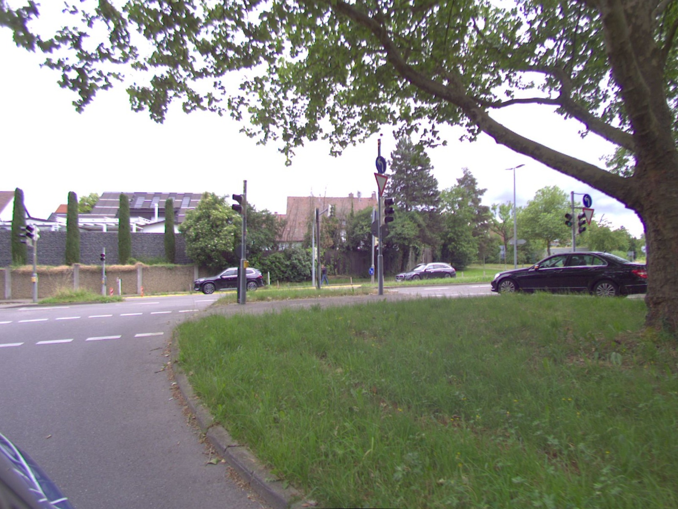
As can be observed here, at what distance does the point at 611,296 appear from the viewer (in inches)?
369

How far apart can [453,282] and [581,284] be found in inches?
592

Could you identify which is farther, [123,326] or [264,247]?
[264,247]

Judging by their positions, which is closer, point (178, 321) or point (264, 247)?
point (178, 321)

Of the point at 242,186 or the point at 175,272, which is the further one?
the point at 175,272

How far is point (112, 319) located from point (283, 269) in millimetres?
27129

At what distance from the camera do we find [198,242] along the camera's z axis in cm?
3386

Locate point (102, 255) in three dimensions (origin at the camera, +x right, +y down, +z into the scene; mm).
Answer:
(-19126, 94, 35360)

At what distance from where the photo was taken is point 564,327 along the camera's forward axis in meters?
6.51

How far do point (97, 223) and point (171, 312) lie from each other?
43.8 meters

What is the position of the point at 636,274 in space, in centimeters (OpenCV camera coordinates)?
(788, 50, 1081)

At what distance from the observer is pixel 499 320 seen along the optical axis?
7.40m

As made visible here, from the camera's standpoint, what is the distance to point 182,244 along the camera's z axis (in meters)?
37.3

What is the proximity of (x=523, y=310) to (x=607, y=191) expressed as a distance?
2799mm

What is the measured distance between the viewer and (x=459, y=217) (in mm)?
56914

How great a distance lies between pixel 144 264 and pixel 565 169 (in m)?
35.4

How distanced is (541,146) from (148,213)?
192ft

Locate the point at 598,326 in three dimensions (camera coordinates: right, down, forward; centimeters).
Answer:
(371, 100, 587)

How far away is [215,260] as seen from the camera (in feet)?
113

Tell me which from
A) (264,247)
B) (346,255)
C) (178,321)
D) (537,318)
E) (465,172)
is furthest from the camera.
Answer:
(465,172)

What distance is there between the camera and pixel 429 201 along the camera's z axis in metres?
43.7

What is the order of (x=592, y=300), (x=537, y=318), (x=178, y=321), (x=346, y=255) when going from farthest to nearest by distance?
(x=346, y=255) > (x=178, y=321) > (x=592, y=300) > (x=537, y=318)

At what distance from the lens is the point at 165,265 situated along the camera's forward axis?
3441cm
